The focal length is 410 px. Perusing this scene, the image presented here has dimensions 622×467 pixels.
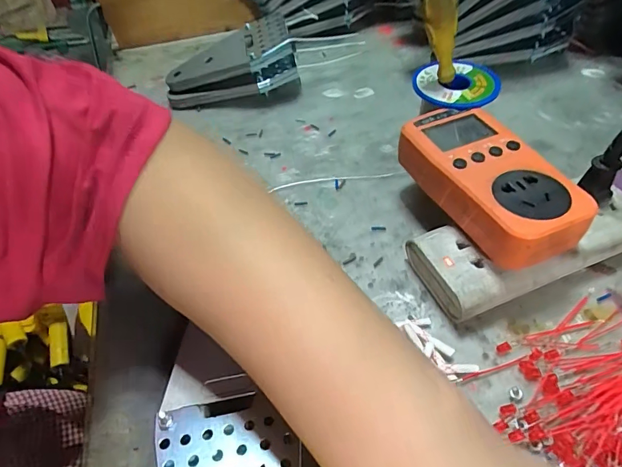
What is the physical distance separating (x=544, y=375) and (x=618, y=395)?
0.116ft

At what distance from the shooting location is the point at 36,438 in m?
0.30

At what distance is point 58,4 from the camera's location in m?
2.26

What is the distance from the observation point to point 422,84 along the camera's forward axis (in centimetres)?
31.8

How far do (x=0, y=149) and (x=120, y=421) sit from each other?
15.7cm

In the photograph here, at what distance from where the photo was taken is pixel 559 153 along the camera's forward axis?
35.3cm

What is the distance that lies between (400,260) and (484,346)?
0.08 metres

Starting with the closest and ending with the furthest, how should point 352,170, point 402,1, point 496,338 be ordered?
point 496,338 → point 352,170 → point 402,1

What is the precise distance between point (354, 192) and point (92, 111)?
0.20 meters

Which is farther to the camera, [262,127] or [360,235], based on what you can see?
[262,127]

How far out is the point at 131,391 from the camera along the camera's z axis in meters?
0.24

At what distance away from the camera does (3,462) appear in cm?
25.2

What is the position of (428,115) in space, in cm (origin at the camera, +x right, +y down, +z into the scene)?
(8.6, -8.6, 29.5)

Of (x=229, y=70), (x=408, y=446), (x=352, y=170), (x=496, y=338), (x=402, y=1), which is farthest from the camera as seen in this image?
(x=402, y=1)

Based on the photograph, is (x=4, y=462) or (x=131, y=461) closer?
(x=131, y=461)

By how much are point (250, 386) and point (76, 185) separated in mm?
130

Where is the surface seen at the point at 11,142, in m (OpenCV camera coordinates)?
(-0.118, -0.036, 0.159)

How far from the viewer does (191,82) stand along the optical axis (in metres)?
0.41

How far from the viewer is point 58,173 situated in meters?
0.18

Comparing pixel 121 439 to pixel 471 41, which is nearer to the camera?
pixel 121 439

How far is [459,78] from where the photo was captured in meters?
0.32

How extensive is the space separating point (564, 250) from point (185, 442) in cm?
23.2

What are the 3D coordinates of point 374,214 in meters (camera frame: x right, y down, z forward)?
(0.049, -0.014, 0.317)
